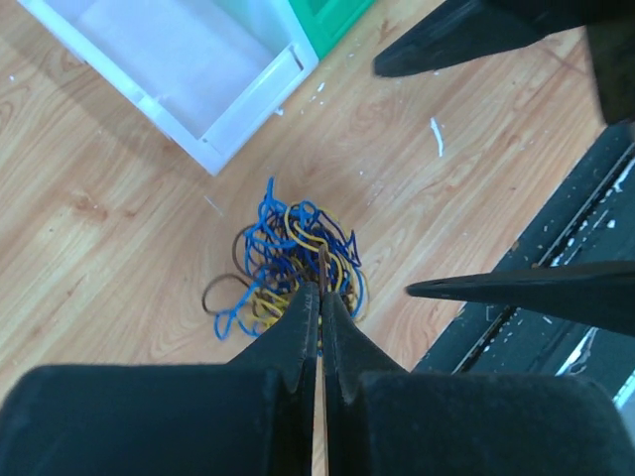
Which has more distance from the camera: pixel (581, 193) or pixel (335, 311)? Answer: pixel (581, 193)
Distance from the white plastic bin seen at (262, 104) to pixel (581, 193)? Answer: 293 millimeters
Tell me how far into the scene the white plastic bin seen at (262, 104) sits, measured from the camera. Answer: 316 millimeters
